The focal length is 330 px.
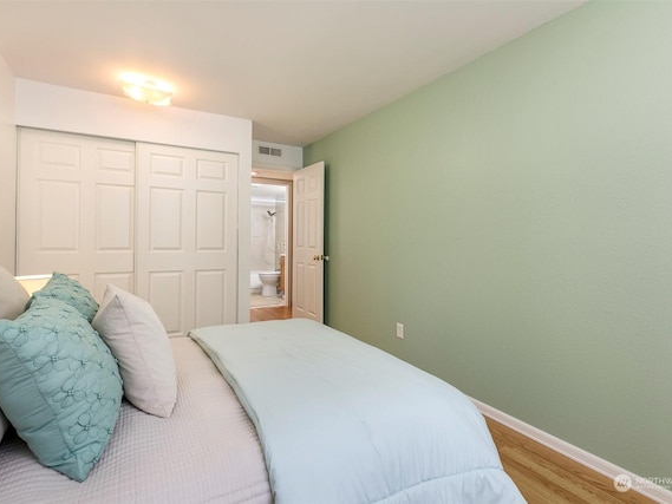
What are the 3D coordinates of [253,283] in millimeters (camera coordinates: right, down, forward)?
(-1900, 727, 7497)

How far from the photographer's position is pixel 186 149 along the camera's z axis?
10.5ft

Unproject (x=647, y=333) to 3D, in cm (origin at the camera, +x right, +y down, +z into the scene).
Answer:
(144, 38, 159)

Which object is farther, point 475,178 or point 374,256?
point 374,256

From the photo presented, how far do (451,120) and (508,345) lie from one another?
1616mm

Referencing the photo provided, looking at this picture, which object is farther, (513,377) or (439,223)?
(439,223)

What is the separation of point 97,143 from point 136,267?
1.16 meters

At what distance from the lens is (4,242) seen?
2.34m

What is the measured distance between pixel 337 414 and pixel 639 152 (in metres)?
1.82

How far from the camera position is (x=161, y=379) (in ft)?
3.45

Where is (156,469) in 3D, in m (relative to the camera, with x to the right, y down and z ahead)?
(-0.44, 0.53, 0.80)

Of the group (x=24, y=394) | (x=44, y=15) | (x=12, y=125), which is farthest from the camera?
(x=12, y=125)

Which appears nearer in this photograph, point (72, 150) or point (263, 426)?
point (263, 426)

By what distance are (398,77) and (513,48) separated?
2.56 feet

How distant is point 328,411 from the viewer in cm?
101

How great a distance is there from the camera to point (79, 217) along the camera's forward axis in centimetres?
282

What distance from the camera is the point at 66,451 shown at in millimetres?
751

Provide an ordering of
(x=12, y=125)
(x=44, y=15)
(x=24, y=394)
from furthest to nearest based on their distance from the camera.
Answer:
(x=12, y=125) → (x=44, y=15) → (x=24, y=394)

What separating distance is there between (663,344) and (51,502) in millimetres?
2248

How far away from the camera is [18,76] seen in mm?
2513

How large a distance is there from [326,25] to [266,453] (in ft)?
7.06

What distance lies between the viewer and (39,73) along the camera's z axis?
2.47m

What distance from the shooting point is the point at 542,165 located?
6.45 ft
